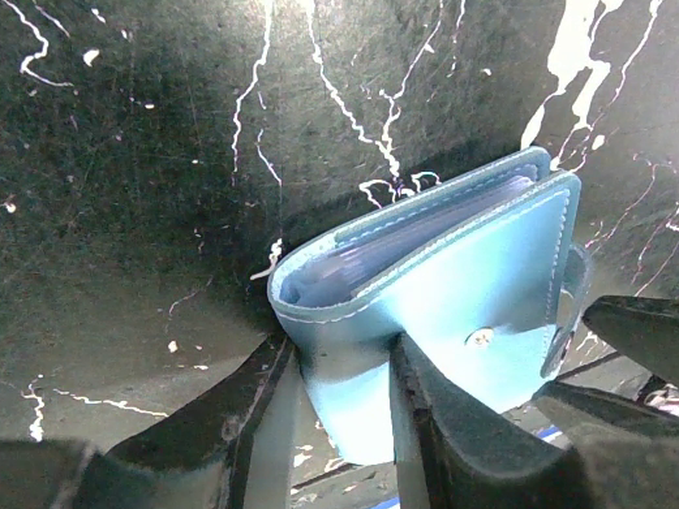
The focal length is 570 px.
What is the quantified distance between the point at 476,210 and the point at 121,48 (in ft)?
0.270

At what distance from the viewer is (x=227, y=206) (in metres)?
0.111

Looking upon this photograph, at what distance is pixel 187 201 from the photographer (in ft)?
0.349

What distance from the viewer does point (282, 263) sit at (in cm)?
12.5

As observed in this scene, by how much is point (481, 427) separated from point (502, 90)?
0.074 m

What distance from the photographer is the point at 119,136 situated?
0.092 m

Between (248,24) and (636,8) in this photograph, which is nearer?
(248,24)

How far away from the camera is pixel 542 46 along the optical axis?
11.6 centimetres

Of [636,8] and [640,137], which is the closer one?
[636,8]

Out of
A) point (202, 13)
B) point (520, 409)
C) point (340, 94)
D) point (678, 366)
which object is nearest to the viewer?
point (202, 13)

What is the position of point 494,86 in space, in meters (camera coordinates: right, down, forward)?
(0.033, -0.035, 0.118)

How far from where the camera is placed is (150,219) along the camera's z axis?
0.105m

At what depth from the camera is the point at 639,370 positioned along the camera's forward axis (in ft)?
1.067

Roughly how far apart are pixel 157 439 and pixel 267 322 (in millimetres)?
68

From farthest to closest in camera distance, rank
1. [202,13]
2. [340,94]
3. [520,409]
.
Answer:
[520,409], [340,94], [202,13]

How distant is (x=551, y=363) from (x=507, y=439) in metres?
0.122

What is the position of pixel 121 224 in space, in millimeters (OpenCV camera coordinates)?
(-40, -5, 104)

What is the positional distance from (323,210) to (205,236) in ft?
0.085

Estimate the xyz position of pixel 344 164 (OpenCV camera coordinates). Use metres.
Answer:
(0.001, -0.018, 0.116)

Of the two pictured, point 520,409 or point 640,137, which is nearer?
point 640,137

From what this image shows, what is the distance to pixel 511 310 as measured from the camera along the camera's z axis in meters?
0.154

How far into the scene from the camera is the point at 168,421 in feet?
0.276

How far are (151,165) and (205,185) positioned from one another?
11mm
